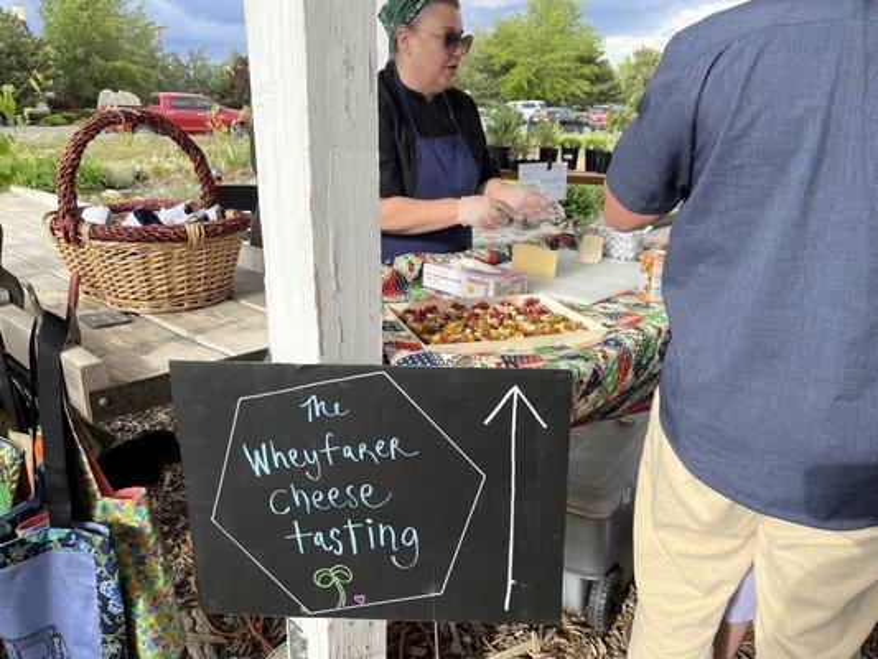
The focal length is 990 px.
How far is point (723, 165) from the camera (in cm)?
144.3
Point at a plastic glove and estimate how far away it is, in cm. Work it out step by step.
Position in the image: (485, 211)
Edges: (458, 210), (519, 214)
Apparent size = √((519 − 458)² + (214 − 210)²) = 61 px
Actual size ≈ 13.9 cm
Distance from the camera = focal length × actual size ÷ apparent size = 990 × 13.9 ÷ 61 = 225.6 cm
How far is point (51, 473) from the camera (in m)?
1.50
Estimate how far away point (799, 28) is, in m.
1.37
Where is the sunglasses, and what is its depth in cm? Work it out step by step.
Position in the image: (450, 40)
Edges: (409, 27), (471, 45)
Apparent size = √((471 − 409)² + (45 − 27)²) = 65 px
Actual size ≈ 15.7 cm
Distance from the camera = focal length × actual size ÷ apparent size = 990 × 15.7 ÷ 65 = 239.1 cm
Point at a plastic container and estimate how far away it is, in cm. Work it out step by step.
Position in the image: (602, 516)
Edges: (590, 623), (613, 420)
Apparent size = √((613 − 590)² + (623 − 420)²) = 204 px
Actual size ≈ 43.3 cm
Distance from the camera = focal length × actual size ÷ apparent size = 990 × 43.3 ÷ 204 = 210.1 cm
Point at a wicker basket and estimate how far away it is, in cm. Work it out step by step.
Position in the image: (145, 247)
Edges: (61, 160), (219, 300)
Apparent size = √((219 − 61)² + (300 − 160)²) = 211 px
Actual size ≈ 50.2 cm
Distance from the camera = focal length × actual size ÷ apparent size = 990 × 50.2 ÷ 211 = 235.5 cm
